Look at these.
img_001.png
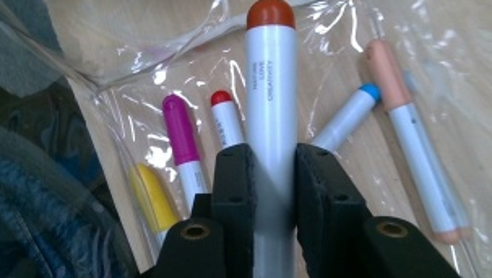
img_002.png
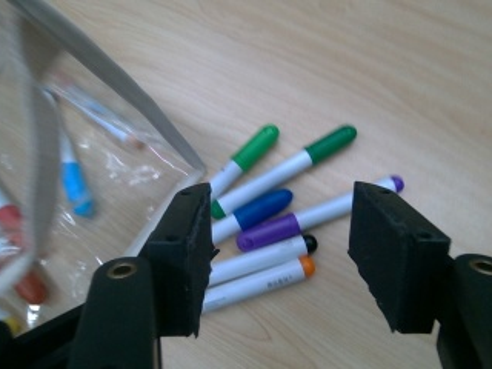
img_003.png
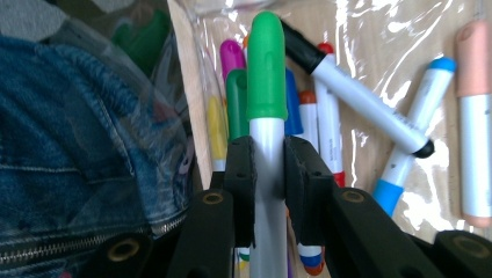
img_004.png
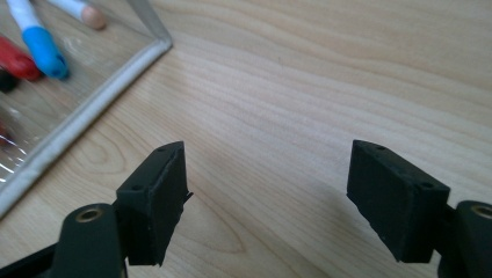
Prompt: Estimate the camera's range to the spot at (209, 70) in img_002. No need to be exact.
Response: 0.32 m

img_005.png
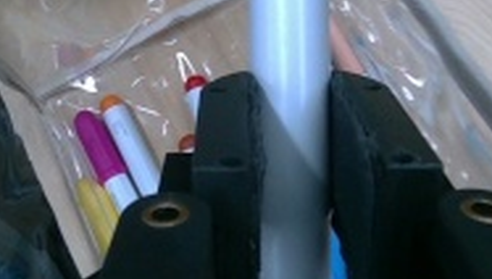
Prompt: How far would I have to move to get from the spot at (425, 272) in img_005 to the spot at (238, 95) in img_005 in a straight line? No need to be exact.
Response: 0.04 m

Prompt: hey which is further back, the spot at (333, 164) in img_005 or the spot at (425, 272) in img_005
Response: the spot at (333, 164) in img_005

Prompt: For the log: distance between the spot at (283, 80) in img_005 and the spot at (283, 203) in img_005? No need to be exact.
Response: 0.02 m

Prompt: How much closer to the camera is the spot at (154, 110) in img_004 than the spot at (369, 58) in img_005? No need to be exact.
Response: 0.20 m

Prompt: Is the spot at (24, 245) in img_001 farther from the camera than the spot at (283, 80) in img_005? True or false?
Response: true

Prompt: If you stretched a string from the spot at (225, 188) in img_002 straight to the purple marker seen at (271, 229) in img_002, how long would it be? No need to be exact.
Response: 0.05 m

